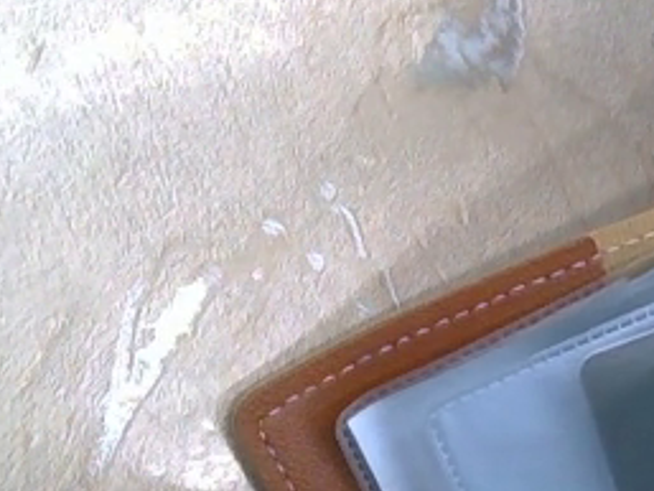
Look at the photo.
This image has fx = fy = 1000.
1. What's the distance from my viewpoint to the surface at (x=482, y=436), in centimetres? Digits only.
13.9
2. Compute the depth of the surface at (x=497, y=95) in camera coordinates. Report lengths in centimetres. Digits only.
16.0
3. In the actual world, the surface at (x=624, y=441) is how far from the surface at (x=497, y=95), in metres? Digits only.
0.058
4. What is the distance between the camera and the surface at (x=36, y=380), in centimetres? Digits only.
12.6
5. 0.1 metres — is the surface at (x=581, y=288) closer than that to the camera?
No
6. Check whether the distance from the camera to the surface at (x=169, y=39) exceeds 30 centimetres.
No
